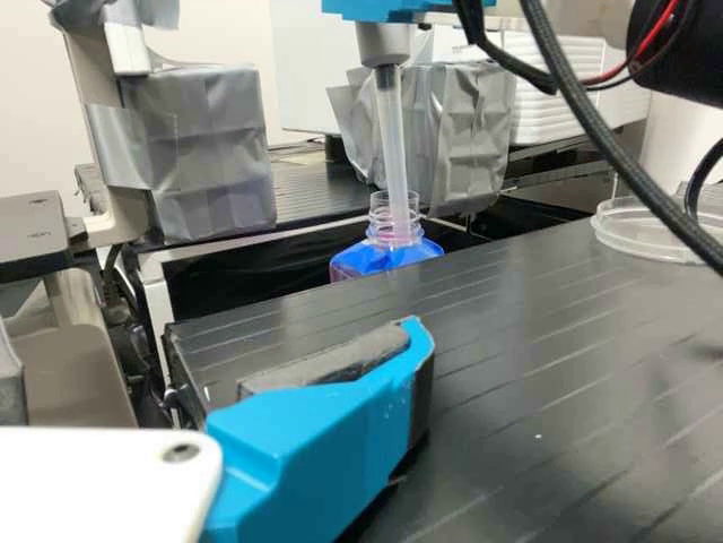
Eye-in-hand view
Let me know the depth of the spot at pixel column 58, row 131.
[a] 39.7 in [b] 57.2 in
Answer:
a
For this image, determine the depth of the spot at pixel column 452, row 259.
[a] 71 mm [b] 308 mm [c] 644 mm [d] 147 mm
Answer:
b
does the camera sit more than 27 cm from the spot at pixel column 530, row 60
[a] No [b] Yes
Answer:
b
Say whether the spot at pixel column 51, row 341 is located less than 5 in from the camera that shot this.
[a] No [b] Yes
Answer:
a
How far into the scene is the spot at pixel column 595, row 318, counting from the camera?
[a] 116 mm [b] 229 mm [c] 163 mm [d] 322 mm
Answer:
b
